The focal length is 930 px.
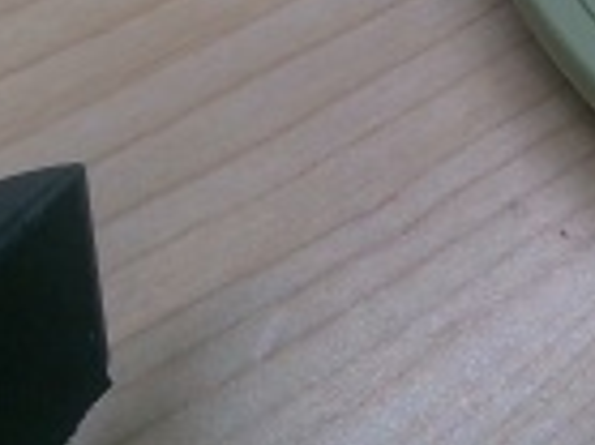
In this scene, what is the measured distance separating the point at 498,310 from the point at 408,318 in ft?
0.036

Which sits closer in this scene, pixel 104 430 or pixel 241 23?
pixel 104 430

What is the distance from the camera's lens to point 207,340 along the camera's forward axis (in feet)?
0.376

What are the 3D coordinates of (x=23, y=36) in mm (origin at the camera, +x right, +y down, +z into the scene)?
(-38, -27, 138)

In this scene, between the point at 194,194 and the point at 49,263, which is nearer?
the point at 49,263

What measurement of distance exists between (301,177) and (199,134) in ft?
0.051

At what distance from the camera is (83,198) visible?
8.8 centimetres

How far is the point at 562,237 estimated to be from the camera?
0.114m

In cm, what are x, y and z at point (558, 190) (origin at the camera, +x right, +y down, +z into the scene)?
(3.4, -0.4, 11.7)

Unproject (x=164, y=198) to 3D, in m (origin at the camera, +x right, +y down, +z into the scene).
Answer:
(-0.016, -0.003, 0.124)

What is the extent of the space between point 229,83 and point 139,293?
0.032 m

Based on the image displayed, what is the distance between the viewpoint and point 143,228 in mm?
122

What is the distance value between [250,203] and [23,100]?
36 millimetres

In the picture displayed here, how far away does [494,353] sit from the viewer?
109 millimetres

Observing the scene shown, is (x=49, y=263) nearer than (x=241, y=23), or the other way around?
(x=49, y=263)

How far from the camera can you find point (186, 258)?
120 mm

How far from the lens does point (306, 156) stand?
124 millimetres

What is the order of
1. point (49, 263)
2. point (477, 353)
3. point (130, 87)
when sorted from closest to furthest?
point (49, 263)
point (477, 353)
point (130, 87)

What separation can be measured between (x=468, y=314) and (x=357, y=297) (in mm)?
14

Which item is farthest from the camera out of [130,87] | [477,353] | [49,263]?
[130,87]

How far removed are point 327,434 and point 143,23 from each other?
0.065 m

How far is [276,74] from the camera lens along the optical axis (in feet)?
0.427

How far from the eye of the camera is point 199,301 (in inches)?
4.60
